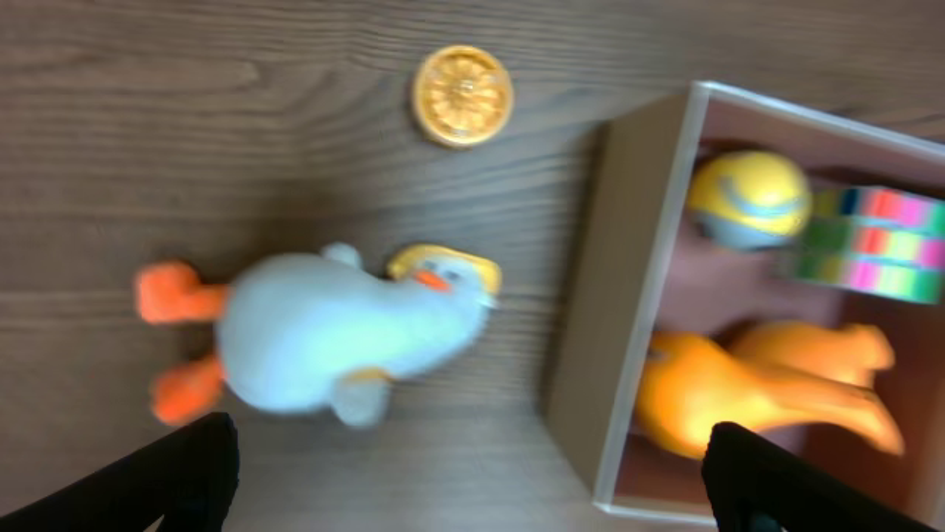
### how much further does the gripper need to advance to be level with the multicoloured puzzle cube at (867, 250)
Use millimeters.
Estimated 167 mm.

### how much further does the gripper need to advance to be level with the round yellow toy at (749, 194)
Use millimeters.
Estimated 169 mm.

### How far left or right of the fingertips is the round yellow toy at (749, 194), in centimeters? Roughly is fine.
That's 14 cm right.

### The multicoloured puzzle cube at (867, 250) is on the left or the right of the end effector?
For the multicoloured puzzle cube at (867, 250), it's right.

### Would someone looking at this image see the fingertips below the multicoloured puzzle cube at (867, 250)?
Yes.

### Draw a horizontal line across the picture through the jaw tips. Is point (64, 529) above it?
No.

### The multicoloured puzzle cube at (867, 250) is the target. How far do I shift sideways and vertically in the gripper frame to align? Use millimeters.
It's 215 mm right and 34 mm down in the gripper's frame.

